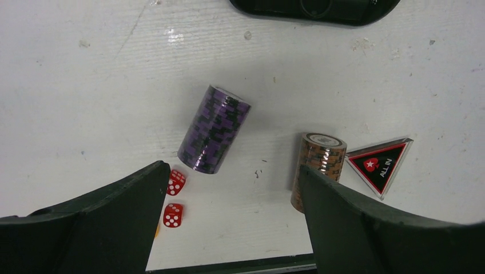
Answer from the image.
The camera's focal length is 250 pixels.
1. Check whether the triangle located at [374, 161] lies right of the TCP.
yes
2. Check whether the red die located at [174, 209] lies right of the TCP.
no
3. Tell me the along-axis distance from the gripper's tips to the red die located at [174, 209]. Use centimeters. Round it.
2
4. How far past the fingertips, in the pointing direction, is the triangle located at [374, 161], in centimeters? Round it.
6
